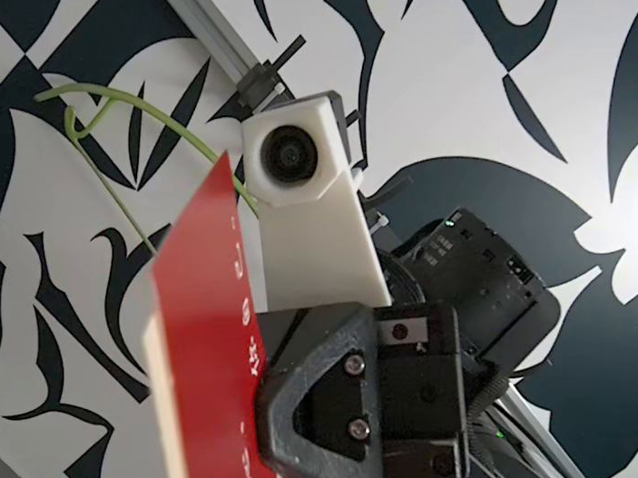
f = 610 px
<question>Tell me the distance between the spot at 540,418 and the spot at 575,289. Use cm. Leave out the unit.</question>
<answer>14.2</answer>
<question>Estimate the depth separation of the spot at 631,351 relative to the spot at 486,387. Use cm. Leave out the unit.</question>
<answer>42.2</answer>
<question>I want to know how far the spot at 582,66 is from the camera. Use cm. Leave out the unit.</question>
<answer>65.8</answer>
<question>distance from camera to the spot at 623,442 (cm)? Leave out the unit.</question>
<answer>74.8</answer>
